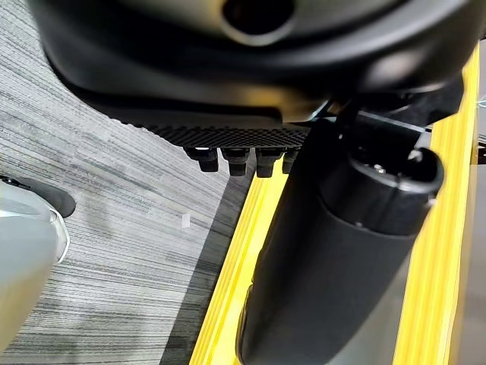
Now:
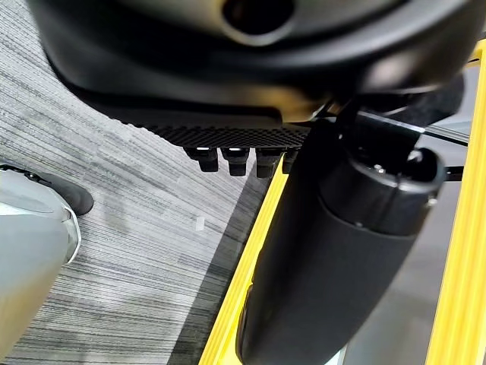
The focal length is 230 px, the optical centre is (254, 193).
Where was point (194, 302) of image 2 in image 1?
[185, 297]
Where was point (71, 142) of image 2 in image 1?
[48, 145]
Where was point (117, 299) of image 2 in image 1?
[106, 300]
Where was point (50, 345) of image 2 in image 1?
[42, 349]
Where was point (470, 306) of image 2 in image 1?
[434, 278]
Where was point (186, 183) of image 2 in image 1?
[169, 181]
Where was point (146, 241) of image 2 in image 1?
[132, 240]
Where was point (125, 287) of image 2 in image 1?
[114, 287]
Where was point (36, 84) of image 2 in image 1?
[8, 87]
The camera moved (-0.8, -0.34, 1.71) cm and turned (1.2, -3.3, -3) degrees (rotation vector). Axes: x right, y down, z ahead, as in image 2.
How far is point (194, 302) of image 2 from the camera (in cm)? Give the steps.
In image 1: (185, 297)
Lens distortion: small
Without the rotation = (185, 297) rotated by (-1.2, 3.3, 3) degrees = (193, 298)
Parallax in y = 298 - 302 = -4 px, too small to triangulate
Depth ~ 69.9 cm
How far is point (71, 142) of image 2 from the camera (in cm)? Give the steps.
In image 1: (48, 145)
Lens distortion: small
Without the rotation = (48, 145) rotated by (-1.2, 3.3, 3) degrees = (74, 142)
Parallax in x = 74 - 71 = 3 px, too small to triangulate
Depth ~ 48.5 cm
